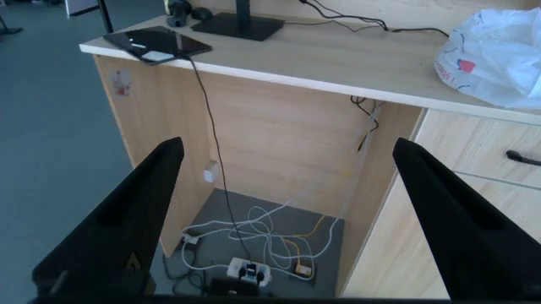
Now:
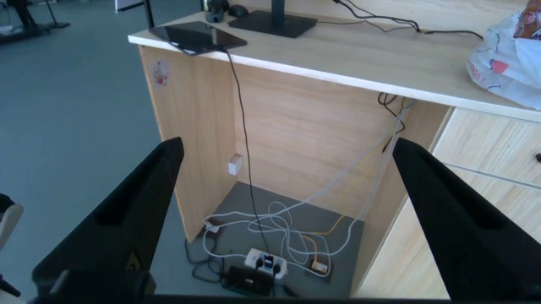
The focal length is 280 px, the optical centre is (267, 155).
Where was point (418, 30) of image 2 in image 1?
[386, 29]
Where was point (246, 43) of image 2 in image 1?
[211, 49]
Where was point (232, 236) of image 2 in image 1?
[211, 246]
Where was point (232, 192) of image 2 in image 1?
[209, 200]
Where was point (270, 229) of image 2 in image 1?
[251, 235]
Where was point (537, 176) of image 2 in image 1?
[508, 172]
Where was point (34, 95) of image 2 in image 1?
out of view
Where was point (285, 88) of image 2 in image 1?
[257, 91]
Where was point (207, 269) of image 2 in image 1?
[188, 284]
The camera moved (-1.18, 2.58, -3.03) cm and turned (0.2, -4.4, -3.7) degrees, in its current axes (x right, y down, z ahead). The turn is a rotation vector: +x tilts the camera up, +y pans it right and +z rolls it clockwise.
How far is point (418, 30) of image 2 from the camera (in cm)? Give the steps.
In image 1: (386, 29)
Lens distortion: small
Corrected for the turn = (386, 29) rotated by (-0.2, 4.4, 3.7) degrees = (420, 34)
Disparity in y = 34 − 30 = 4 px, too small to triangulate
Depth ≈ 83.1 cm
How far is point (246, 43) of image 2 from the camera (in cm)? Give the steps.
In image 1: (211, 49)
Lens distortion: small
Corrected for the turn = (211, 49) rotated by (-0.2, 4.4, 3.7) degrees = (240, 49)
Disparity in x = 240 − 246 = -6 px, too small to triangulate
Depth ≈ 68.3 cm
